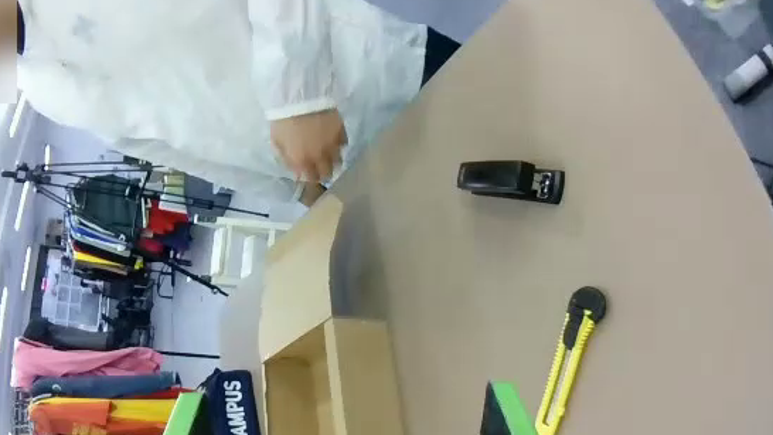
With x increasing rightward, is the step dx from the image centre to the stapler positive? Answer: yes
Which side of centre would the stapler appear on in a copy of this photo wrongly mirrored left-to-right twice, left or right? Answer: right
